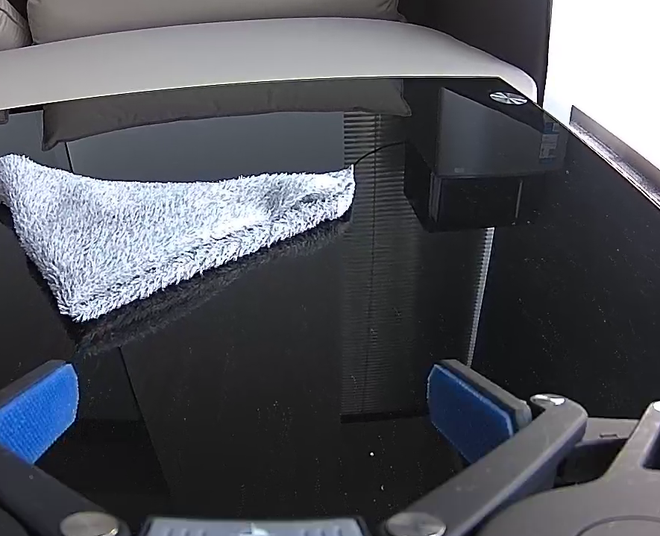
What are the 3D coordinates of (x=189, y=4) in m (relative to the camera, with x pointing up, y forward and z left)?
(0.603, 1.133, 0.309)

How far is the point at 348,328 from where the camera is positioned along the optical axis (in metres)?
0.247

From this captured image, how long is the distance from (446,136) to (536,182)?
0.095 m

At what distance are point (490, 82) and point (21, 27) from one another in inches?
48.61

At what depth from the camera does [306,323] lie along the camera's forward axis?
24.9cm

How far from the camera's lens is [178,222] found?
0.286 metres

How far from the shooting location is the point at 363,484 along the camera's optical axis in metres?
0.179

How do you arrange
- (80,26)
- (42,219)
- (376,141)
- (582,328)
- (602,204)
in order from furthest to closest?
(80,26) → (376,141) → (602,204) → (42,219) → (582,328)

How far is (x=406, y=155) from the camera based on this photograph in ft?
1.323

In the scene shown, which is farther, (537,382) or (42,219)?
(42,219)

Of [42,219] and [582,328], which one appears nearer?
[582,328]

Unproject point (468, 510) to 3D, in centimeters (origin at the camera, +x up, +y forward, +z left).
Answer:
(-3.1, 6.6, -1.9)

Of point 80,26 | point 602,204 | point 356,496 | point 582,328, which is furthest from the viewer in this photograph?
point 80,26

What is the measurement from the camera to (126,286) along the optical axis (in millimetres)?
258

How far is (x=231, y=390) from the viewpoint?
0.216 m

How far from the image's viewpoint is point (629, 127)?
142.9cm

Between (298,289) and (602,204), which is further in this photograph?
(602,204)

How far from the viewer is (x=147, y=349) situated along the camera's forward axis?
23.4 centimetres

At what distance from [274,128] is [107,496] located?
34.4 cm

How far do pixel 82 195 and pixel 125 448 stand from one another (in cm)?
18.4

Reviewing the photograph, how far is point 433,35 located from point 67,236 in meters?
0.940

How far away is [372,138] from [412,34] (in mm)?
679

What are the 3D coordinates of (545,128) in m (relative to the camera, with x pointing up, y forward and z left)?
(0.121, 0.460, -0.196)
